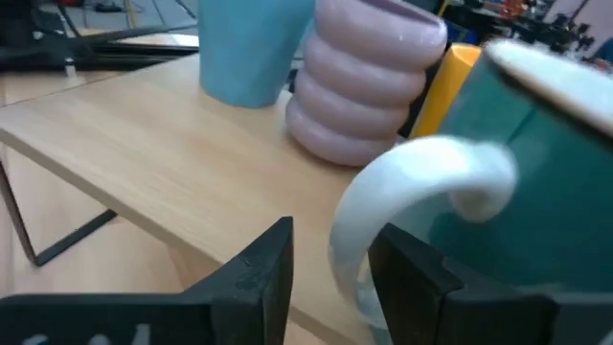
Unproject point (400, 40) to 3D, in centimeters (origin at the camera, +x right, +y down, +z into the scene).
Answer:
(5.5, -7.6, 17.6)

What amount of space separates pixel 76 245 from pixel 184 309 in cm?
31.8

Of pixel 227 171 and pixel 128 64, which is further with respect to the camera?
pixel 128 64

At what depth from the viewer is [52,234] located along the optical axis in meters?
0.283

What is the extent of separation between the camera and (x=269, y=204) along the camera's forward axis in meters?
0.186

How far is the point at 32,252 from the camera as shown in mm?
251

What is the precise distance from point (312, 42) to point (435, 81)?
0.274 ft

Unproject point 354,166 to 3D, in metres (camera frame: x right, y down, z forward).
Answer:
(0.039, -0.006, 0.241)

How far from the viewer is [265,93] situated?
0.258 metres

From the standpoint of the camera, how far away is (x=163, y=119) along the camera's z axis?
0.719 feet

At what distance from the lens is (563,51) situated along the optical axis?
2395 mm

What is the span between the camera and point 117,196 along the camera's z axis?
0.523 feet

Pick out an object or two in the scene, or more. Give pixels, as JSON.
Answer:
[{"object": "white handle", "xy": [420, 187]}]

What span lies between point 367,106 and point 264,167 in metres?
0.078

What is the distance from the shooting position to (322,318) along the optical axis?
0.142m

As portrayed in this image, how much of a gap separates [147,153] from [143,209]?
0.045 m

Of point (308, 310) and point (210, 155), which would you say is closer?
point (308, 310)

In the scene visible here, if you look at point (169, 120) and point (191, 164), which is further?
point (169, 120)
